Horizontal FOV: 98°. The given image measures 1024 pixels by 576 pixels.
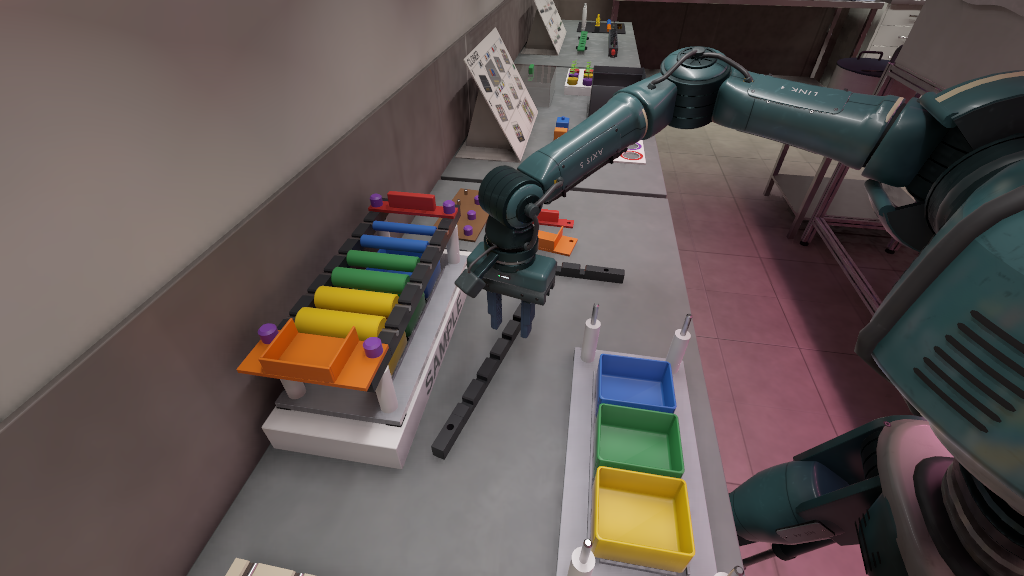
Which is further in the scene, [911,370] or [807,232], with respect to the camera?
[807,232]

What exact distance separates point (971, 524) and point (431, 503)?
1.823ft

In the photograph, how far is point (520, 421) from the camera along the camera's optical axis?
2.089 feet

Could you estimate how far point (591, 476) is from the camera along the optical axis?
1.826ft

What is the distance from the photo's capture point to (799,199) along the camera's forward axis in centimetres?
258.7

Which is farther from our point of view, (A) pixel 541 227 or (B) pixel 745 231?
(B) pixel 745 231

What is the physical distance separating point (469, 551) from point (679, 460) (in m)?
0.265

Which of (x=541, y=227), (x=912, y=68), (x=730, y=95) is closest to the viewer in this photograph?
(x=730, y=95)

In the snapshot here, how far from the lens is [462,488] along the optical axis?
0.562m

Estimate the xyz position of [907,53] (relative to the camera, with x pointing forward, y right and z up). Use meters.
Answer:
(1.810, 1.588, 0.942)

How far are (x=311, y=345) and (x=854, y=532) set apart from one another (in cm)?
79.3

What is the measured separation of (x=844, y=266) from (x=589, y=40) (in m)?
1.753

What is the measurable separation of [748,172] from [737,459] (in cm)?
235.8

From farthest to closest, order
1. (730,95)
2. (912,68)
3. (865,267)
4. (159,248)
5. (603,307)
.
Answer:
1. (865,267)
2. (912,68)
3. (603,307)
4. (730,95)
5. (159,248)

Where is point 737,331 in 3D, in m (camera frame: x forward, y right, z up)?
(1.971, 0.986, -0.190)

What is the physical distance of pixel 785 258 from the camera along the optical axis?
7.842 ft

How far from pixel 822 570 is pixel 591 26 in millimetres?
2895

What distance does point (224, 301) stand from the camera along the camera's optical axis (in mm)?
503

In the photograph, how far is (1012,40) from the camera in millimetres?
1362

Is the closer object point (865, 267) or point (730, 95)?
point (730, 95)

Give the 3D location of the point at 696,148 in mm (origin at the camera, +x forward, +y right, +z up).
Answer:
(3499, 1432, 1083)

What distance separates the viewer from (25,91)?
31.1cm

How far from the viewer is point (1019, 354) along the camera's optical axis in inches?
10.83
